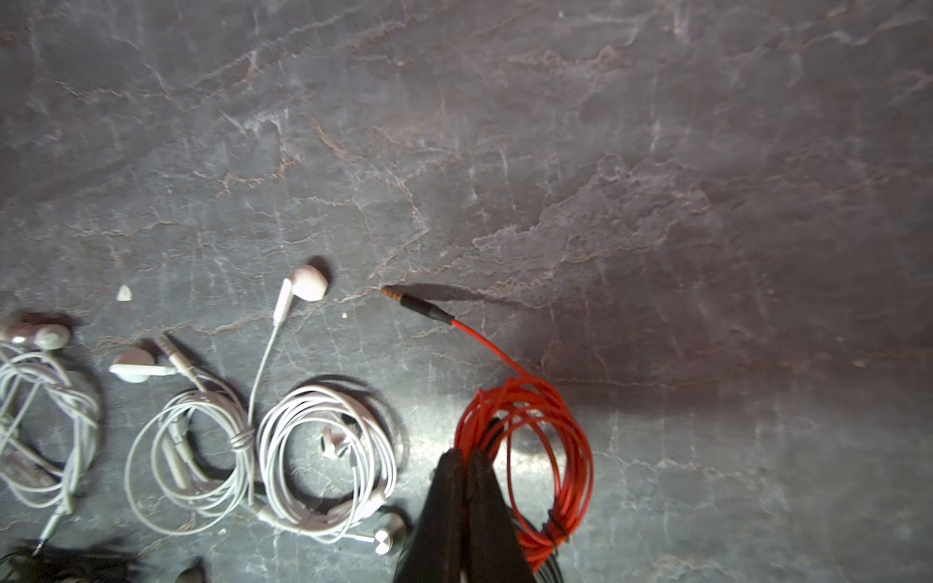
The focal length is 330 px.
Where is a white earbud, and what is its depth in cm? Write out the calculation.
Location: (306, 284)
Endpoints: (276, 304), (322, 274)
Span in pixels = √((322 - 276)² + (304 - 274)²) = 55 px
True span ≈ 2.4 cm
Distance = focal length · true span / span in pixels = 330 · 2.4 / 55 = 14.4 cm
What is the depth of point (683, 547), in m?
0.14
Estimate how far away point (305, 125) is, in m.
0.16
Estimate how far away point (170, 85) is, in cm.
17.0
